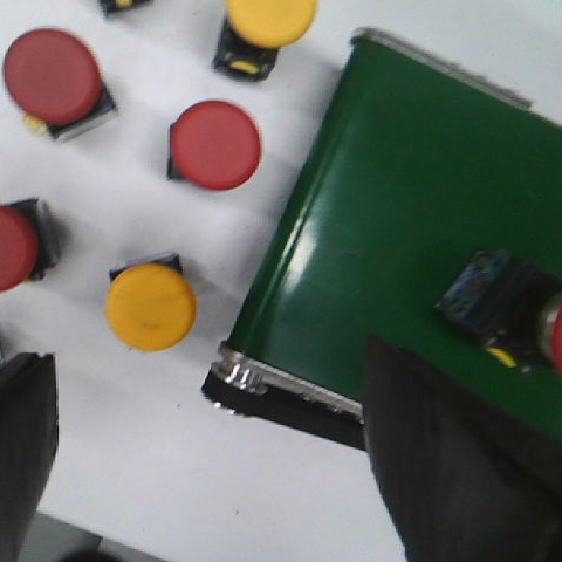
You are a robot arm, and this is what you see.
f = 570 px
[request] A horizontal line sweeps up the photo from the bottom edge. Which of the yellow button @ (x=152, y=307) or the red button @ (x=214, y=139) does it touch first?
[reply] The yellow button
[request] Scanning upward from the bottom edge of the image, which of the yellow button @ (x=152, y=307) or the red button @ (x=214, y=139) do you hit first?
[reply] The yellow button
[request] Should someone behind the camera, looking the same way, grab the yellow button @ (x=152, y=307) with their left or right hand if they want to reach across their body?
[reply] Right
